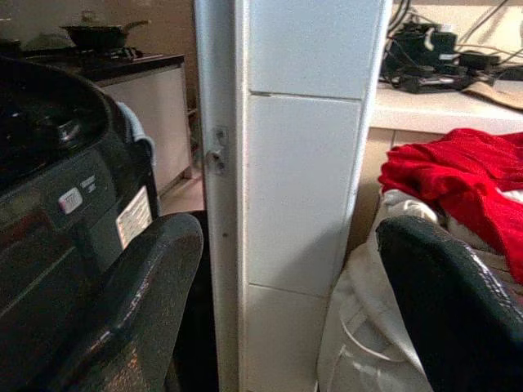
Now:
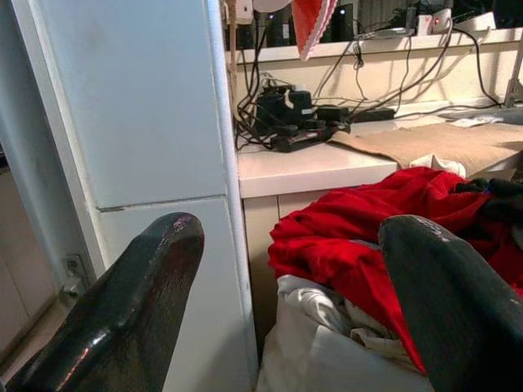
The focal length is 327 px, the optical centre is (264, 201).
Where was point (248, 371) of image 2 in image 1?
[333, 270]
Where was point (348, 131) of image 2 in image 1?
[491, 84]
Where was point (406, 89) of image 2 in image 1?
out of view
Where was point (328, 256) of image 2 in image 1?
[445, 175]
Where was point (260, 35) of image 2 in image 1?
out of view
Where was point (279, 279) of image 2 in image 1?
[387, 193]
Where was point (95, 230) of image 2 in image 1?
[244, 108]
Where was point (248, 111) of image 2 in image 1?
hidden
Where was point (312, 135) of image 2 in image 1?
[447, 80]
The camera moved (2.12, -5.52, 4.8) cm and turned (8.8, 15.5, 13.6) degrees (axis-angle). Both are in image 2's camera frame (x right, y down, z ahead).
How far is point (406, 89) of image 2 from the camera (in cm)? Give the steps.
Same point in image 1: out of view, so can't triangulate
Depth ≈ 97.8 cm
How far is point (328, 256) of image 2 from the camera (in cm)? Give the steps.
Same point in image 1: (445, 175)
Lens distortion: small
Corrected for the turn = (445, 175) rotated by (-8.8, -15.5, -13.6) degrees = (338, 198)
Disparity in y = 198 − 256 = -58 px
Pixels from centre = 198 − 201 = -3 px
Depth = (focal length × move down − pixels from centre × move ahead) / disparity = (327 × (-5.52) − (-3) × 4.8) / (-58) = (-1805.04 − (-14.4)) / (-58) = -1790.64 / (-58) = 30.9 cm
